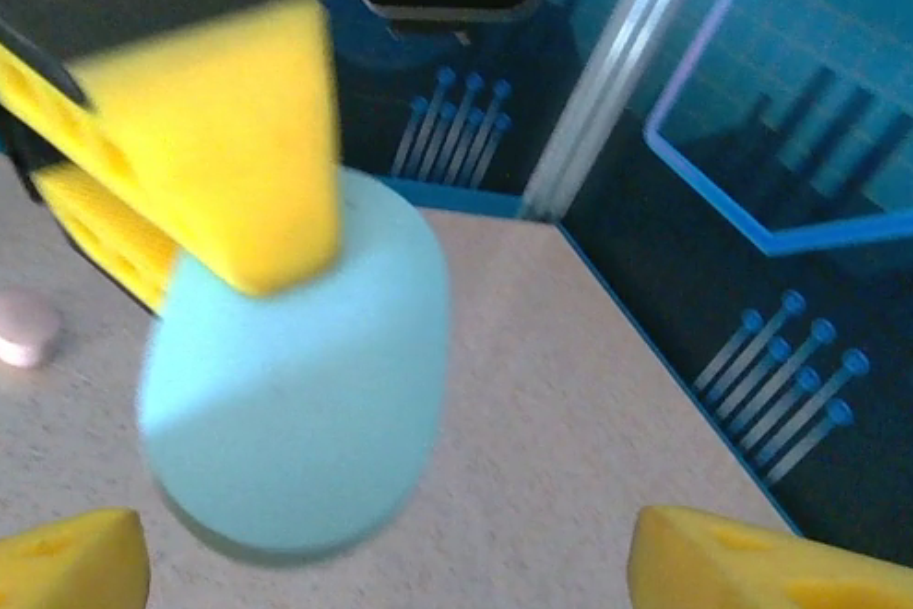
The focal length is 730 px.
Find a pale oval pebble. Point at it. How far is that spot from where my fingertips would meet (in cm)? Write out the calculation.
Where the fingertips would meet: pixel (387, 545), depth ≈ 9.3 cm
Pale oval pebble: pixel (24, 325), depth ≈ 46.0 cm
Ahead = object depth − fingertip depth = 46.0 − 9.3 = 36.7 cm
Right of the fingertips ≈ -22.7 cm
Down from the fingertips ≈ -0.3 cm
Straight-line distance = √(ahead² + right² + down²) = √(36.7² + (-22.7)² + (-0.3)²) = 43.2 cm
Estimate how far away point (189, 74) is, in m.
0.090
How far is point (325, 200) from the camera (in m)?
0.097
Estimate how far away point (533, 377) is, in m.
0.634
